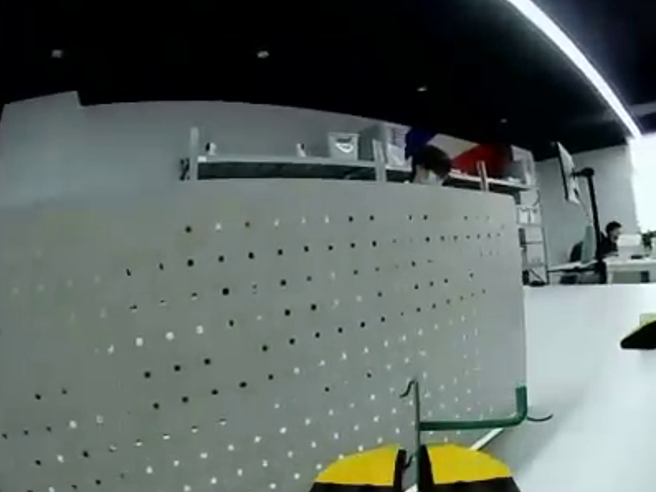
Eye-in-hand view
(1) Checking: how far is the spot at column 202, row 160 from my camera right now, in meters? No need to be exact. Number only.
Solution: 2.1
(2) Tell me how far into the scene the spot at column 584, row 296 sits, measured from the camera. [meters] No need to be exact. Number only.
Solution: 1.3
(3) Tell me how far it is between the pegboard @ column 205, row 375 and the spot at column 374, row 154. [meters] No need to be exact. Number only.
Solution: 2.7
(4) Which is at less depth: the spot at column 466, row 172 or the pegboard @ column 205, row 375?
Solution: pegboard @ column 205, row 375
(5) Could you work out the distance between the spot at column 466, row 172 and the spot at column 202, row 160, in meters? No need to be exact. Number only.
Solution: 3.3
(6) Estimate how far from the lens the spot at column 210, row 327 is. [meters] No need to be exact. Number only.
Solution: 0.3
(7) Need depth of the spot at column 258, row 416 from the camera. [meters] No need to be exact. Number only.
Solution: 0.3
